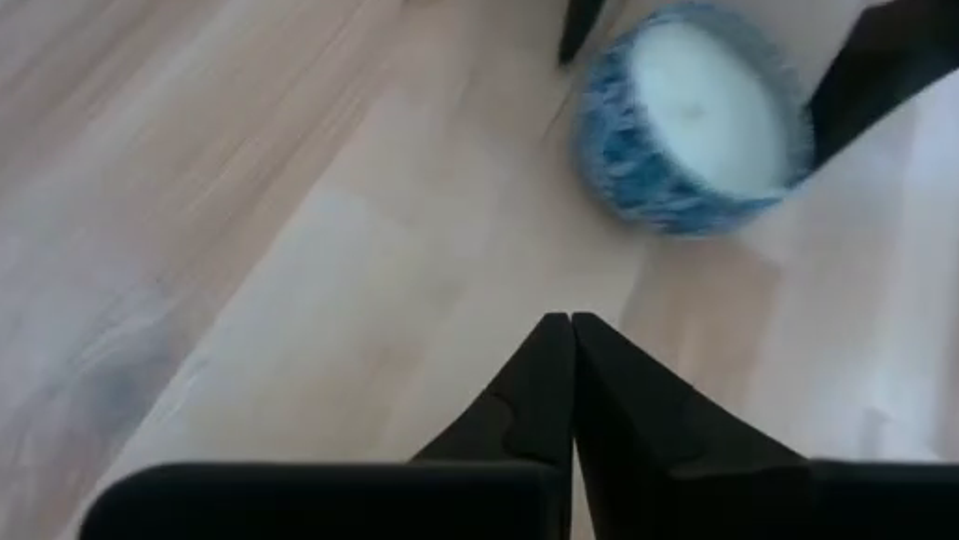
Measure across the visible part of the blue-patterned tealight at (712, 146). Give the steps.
Physical span ≈ 5.8 cm
Edges: (613, 46), (769, 203)
Span in the image = √((769 - 613)² + (203 - 46)²) = 221 px
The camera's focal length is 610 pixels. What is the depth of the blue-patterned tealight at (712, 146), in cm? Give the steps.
Distance = focal length · physical span / span in the image = 610 · 5.8 / 221 = 16.0 cm
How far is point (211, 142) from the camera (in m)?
0.137
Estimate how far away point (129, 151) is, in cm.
12.8
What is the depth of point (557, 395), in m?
0.073
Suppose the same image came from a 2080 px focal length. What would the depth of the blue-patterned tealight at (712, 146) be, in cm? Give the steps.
Distance = focal length · physical span / span in the image = 2080 · 5.8 / 221 = 54.6 cm
